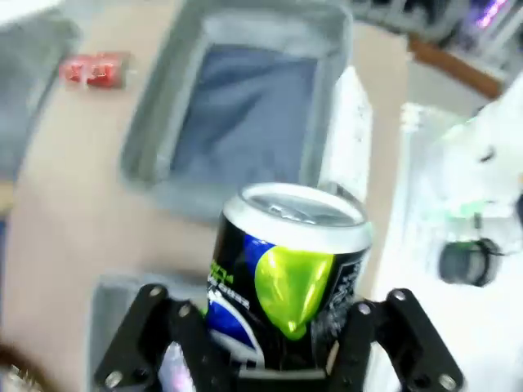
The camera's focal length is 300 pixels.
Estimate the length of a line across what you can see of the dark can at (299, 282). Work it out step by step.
True size: about 5.2 cm
Edge pixels: (212, 263), (353, 294)
Size in the image = sqrt((353 - 212)^2 + (294 - 263)^2) = 144 px
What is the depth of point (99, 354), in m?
0.270
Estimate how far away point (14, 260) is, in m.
0.376
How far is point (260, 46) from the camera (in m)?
0.402
